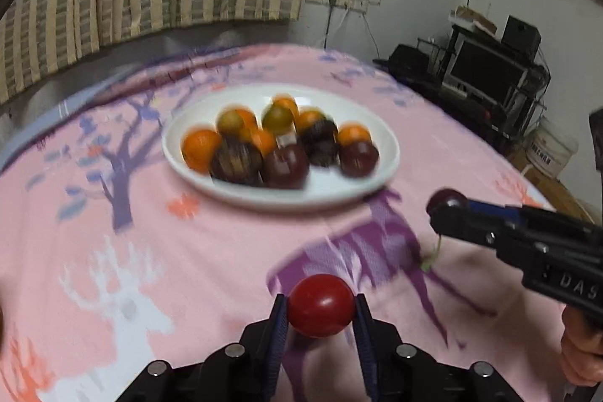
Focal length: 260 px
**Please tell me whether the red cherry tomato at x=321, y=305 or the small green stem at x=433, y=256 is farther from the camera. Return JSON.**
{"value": "small green stem"}

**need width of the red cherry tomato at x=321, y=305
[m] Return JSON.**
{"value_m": 0.030}

